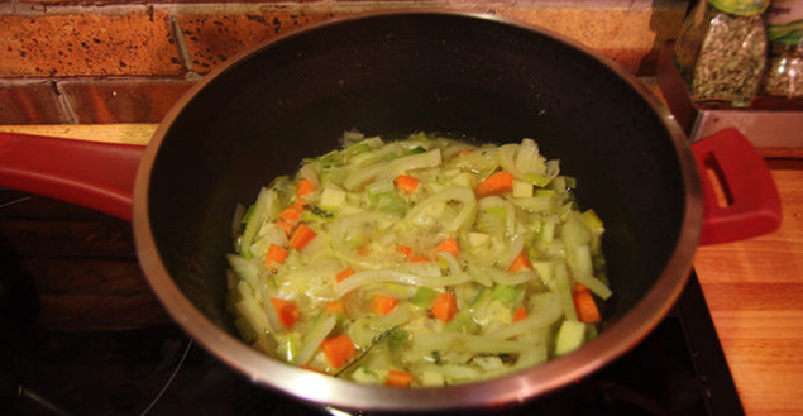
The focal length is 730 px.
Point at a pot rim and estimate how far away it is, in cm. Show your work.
Position in the image: (452, 393)
Edge pixels: (148, 282), (689, 272)
Size in pixels = √((689 − 148)² + (282 − 272)²) = 541 px
Physical size ≈ 25.3 cm
Depth = focal length × physical size / size in pixels = 730 × 25.3 / 541 = 34.1 cm
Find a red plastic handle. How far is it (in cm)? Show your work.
Position in the image: (736, 189)
Edge pixels: (721, 130), (747, 238)
Size in pixels = √((747 − 721)² + (238 − 130)²) = 111 px
Physical size ≈ 6.3 cm
Depth = focal length × physical size / size in pixels = 730 × 6.3 / 111 = 41.4 cm
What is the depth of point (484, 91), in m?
0.546
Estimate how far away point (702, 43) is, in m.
0.527
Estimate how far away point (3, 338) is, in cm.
47.6
